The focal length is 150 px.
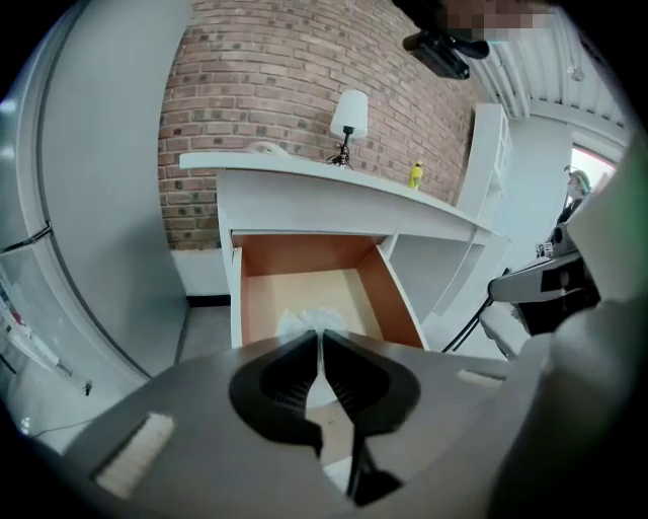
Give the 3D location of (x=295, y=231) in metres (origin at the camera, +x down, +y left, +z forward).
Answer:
(-0.038, 0.039, 0.233)

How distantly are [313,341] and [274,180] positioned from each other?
7.03 inches

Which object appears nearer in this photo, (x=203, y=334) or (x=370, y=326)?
(x=370, y=326)

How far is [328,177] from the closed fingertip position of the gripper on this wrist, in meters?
0.138

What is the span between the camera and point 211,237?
660 mm

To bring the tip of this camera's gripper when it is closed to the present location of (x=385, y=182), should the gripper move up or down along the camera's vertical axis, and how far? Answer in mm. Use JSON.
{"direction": "up", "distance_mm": 145}

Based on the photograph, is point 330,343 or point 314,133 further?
point 314,133

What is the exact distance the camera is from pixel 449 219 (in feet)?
1.146

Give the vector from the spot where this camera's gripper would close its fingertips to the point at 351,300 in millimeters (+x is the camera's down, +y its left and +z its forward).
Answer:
(49, -64, 230)

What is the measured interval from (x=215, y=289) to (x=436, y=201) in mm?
1002

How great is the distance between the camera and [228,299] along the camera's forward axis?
0.800 m

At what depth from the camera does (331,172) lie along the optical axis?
144 millimetres

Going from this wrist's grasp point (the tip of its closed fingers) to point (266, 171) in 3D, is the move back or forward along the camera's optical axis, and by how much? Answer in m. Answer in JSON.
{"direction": "forward", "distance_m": 0.054}

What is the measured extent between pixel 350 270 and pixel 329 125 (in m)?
0.683

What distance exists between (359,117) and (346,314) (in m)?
0.688

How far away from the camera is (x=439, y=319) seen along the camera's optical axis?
2.914ft

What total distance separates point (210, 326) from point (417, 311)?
1161 mm

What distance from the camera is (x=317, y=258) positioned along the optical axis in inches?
12.58

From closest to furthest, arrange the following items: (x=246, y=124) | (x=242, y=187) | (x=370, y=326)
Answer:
(x=242, y=187)
(x=370, y=326)
(x=246, y=124)

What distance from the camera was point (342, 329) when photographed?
0.346ft

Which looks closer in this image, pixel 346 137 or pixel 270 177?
pixel 270 177

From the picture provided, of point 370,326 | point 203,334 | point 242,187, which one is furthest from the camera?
point 203,334

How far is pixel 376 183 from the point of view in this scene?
6.55 inches

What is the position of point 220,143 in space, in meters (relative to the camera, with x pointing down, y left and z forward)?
(-0.467, 0.413, 0.478)

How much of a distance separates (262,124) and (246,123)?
0.068m

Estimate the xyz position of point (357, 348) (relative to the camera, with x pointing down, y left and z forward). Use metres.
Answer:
(0.048, -0.020, 0.072)

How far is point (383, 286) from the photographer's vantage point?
1.020 feet
